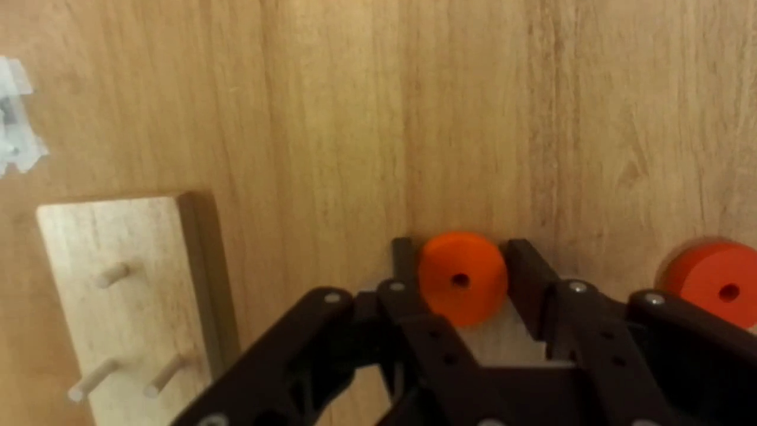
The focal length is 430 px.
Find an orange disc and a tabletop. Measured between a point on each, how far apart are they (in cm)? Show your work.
Orange disc: pixel (463, 302), depth ≈ 16.2 cm
Tabletop: pixel (319, 130), depth ≈ 16.0 cm
Difference in the image plane ≈ 8.3 cm
Depth difference = 16.2 - 16.0 = 0.2 cm
Straight-line distance = sqrt(difference in the image plane^2 + depth difference^2) = sqrt(8.3^2 + 0.2^2) = 8.3 cm
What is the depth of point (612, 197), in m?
0.163
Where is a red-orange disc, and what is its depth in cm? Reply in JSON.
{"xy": [713, 275], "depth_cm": 16.0}
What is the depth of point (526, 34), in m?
0.150
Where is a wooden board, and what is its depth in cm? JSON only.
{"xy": [118, 234], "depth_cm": 16.1}
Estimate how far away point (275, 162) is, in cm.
16.3
